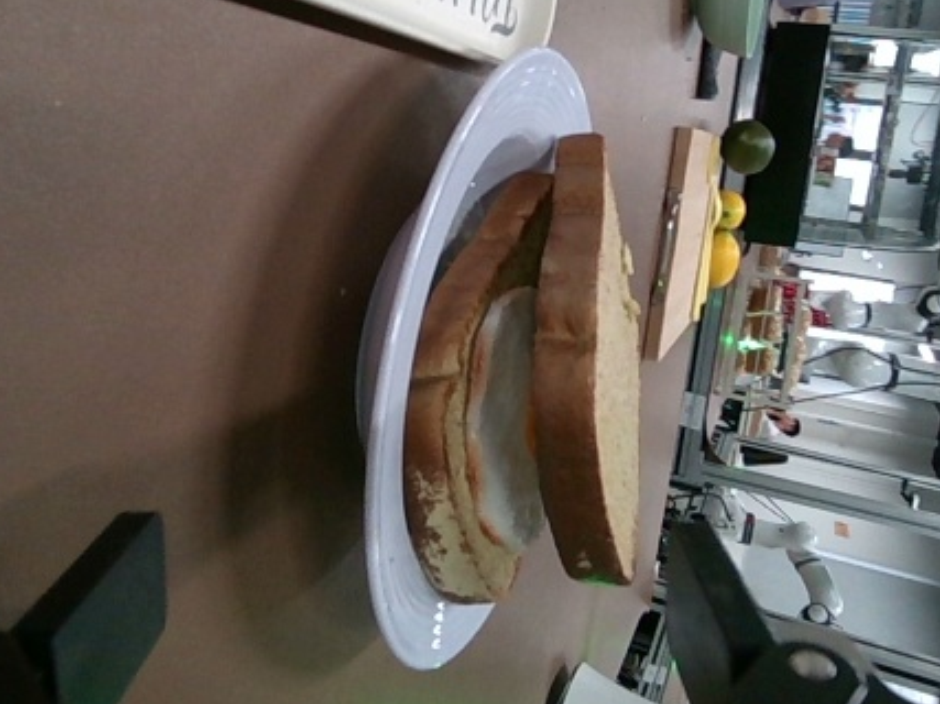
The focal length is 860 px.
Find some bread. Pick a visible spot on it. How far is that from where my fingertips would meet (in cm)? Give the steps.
Where the fingertips would meet: at (417, 567), depth ~ 16.4 cm
Bread: at (588, 313), depth ~ 25.8 cm
Ahead = object depth - fingertip depth = 25.8 - 16.4 = 9.4 cm
Right of the fingertips ~ 4.6 cm
Down from the fingertips ~ -4.2 cm
Distance = sqrt(ahead**2 + right**2 + down**2) = sqrt(9.4**2 + 4.6**2 + (-4.2)**2) = 11.3 cm
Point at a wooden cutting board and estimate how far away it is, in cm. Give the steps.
Position in the image: (676, 300)
Opposite edges: (670, 347), (703, 130)
Size in pixels = sqrt((703 - 670)**2 + (347 - 130)**2) = 219 px
Physical size ~ 23.9 cm
Depth = focal length * physical size / size in pixels = 860 * 23.9 / 219 = 93.9 cm
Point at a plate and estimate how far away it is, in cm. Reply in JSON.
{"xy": [531, 104], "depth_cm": 29.7}
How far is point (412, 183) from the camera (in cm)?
29.1
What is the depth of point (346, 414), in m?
0.271
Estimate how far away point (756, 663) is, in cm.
10.7
